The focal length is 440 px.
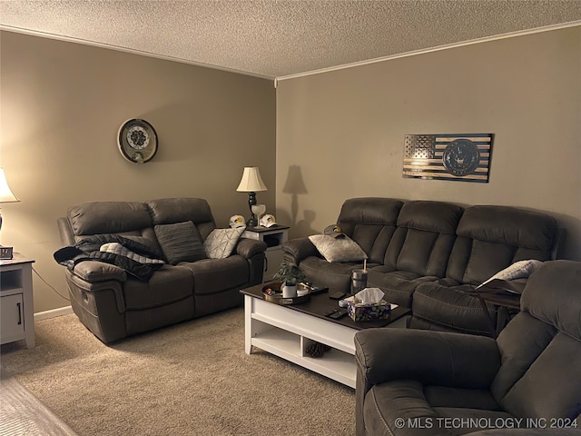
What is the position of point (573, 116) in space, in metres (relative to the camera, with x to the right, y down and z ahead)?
(2.15, -0.77, 3.31)

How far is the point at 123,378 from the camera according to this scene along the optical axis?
9.15ft

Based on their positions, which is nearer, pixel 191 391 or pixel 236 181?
pixel 191 391

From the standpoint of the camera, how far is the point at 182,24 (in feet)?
11.1

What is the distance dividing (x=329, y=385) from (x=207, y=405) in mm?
757

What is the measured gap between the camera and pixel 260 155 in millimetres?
5504

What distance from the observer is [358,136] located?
15.6 feet

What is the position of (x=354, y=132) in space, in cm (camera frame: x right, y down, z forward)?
(70, -94, 478)

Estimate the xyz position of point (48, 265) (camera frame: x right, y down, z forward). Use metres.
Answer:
(-2.14, 0.42, 3.85)

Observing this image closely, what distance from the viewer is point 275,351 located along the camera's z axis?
9.82ft

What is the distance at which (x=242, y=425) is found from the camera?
7.55 feet

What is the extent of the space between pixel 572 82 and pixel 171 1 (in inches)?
118

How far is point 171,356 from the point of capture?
3.11 metres

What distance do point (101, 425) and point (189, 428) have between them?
46cm

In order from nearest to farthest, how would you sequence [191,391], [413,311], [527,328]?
[527,328] < [191,391] < [413,311]

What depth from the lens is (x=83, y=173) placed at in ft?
13.1

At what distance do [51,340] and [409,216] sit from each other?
315cm

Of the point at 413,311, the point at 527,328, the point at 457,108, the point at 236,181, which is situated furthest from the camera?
the point at 236,181

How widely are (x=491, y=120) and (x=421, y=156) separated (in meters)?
0.70

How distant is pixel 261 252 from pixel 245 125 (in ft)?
6.00

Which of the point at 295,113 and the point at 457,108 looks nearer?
the point at 457,108

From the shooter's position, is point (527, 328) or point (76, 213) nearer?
point (527, 328)

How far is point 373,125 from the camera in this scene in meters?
4.61
